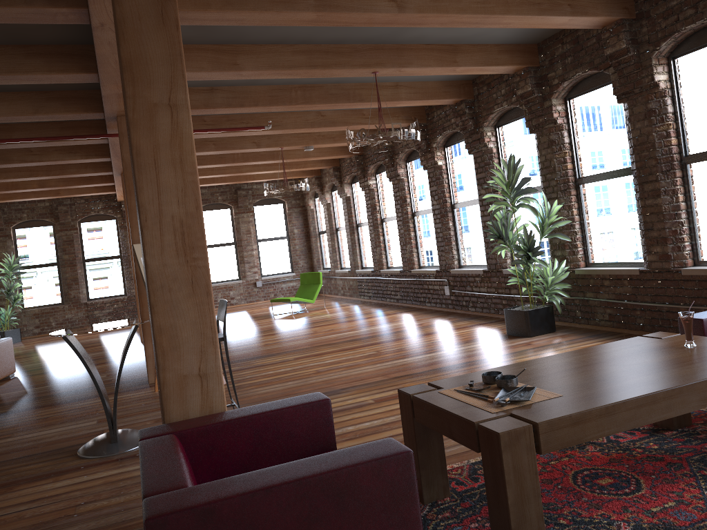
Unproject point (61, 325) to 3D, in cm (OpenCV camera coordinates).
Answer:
(-716, 218, 1501)

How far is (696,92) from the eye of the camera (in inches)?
222

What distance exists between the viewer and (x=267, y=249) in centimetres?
1703

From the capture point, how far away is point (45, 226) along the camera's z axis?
49.7 feet

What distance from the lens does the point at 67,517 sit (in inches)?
132

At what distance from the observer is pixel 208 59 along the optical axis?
5.91 meters

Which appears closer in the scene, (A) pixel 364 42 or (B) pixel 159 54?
(B) pixel 159 54

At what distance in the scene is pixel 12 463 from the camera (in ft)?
14.8

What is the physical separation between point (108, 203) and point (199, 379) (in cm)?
1380

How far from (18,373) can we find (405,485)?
350 inches

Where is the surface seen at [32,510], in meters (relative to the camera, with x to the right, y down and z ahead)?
(-1.86, 1.58, 3.54)

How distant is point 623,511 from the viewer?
103 inches

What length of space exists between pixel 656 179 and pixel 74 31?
5483mm

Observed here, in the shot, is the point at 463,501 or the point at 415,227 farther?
the point at 415,227

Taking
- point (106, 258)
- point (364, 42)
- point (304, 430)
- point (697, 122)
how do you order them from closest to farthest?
point (304, 430)
point (697, 122)
point (364, 42)
point (106, 258)

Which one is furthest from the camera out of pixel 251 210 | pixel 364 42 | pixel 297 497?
pixel 251 210

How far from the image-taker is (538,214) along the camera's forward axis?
22.5ft

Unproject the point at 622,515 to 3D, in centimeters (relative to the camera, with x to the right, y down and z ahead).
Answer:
(114, 118, 259)

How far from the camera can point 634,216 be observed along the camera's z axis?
6455mm

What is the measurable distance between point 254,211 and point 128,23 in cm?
1421

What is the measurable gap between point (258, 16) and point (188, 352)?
289 centimetres

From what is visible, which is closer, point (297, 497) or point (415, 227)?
point (297, 497)

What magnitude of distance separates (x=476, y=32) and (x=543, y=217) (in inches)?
86.9
